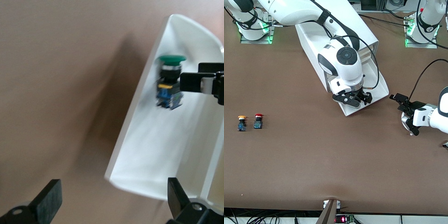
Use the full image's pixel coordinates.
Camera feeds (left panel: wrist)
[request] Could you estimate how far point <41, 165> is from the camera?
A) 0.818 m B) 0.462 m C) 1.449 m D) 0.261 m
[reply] D) 0.261 m
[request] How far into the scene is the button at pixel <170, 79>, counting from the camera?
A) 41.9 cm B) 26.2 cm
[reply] B) 26.2 cm
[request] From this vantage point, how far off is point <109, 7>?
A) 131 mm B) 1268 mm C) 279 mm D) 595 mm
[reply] C) 279 mm
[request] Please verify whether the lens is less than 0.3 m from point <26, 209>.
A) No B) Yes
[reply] B) Yes
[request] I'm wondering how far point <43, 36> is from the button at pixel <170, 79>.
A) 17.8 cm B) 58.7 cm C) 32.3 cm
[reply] A) 17.8 cm
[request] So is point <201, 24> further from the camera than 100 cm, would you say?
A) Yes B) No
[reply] B) No
